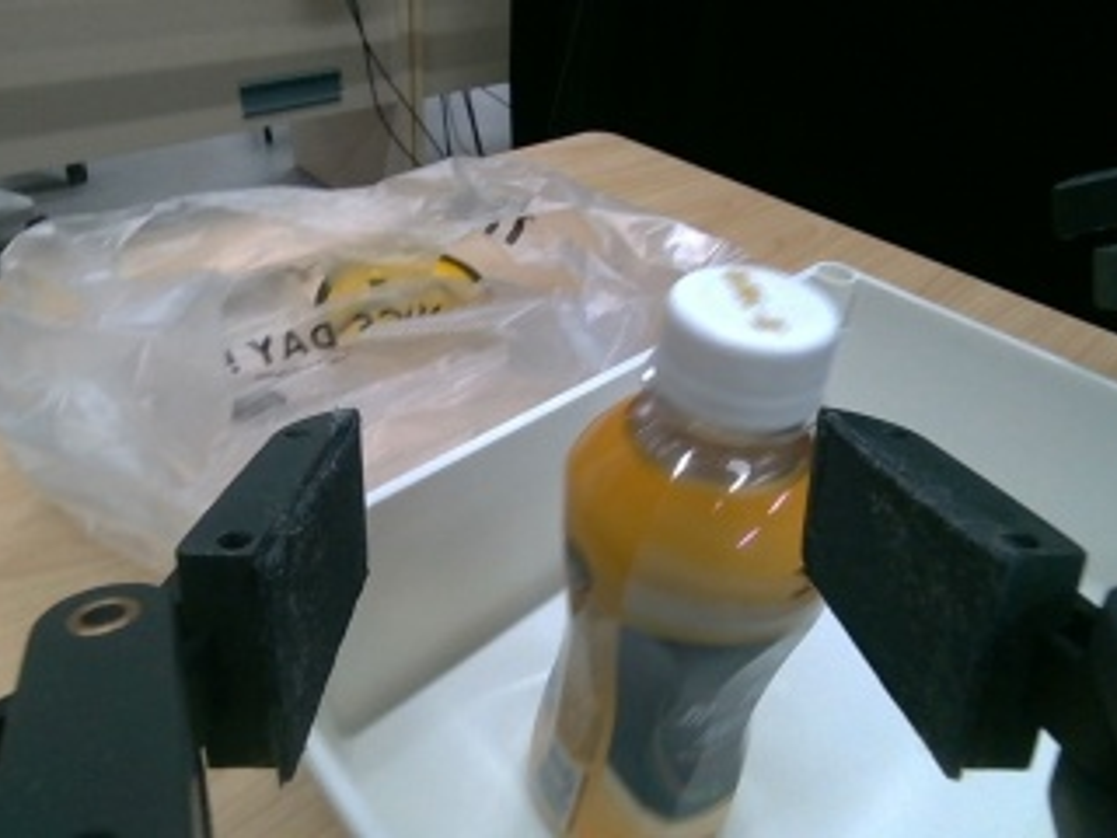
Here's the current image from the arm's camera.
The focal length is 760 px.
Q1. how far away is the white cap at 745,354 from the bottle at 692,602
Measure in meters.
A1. 0.046 m

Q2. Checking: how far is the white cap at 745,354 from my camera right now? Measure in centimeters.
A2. 12.0 cm

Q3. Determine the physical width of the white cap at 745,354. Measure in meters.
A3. 0.027 m

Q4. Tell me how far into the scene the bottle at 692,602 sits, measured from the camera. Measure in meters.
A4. 0.135 m

